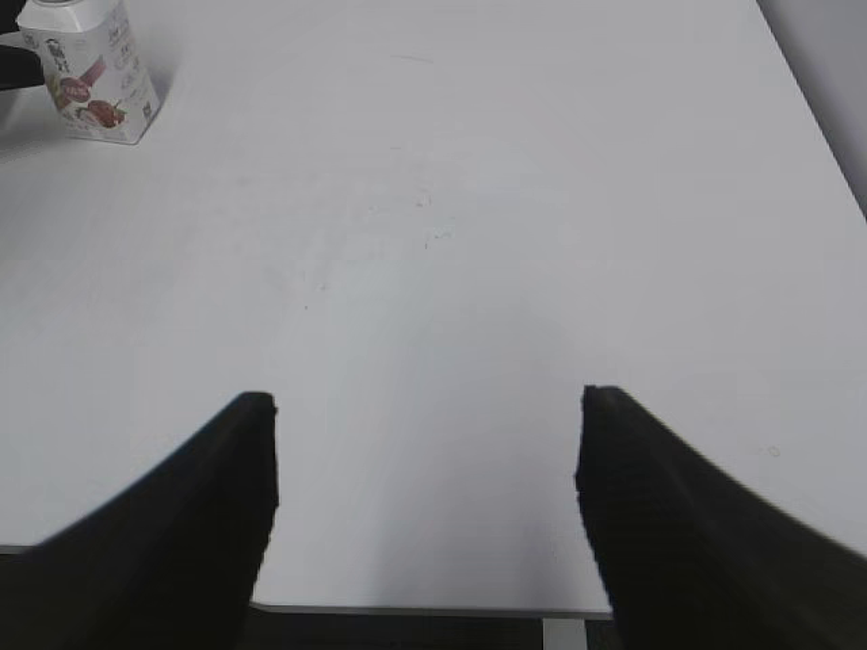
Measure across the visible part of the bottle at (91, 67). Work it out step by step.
Real size ≈ 6.4 cm
Opposite edges: (46, 84), (138, 51)
Size in pixels = √((138 − 46)² + (84 − 51)²) = 98 px
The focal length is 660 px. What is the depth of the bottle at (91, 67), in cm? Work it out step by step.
Distance = focal length × real size ÷ size in pixels = 660 × 6.4 ÷ 98 = 43.1 cm
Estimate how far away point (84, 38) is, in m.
0.418
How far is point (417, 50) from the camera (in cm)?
58.7
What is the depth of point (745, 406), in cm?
38.7
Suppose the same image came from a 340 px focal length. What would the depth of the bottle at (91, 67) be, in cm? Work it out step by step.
Distance = focal length × real size ÷ size in pixels = 340 × 6.4 ÷ 98 = 22.2 cm
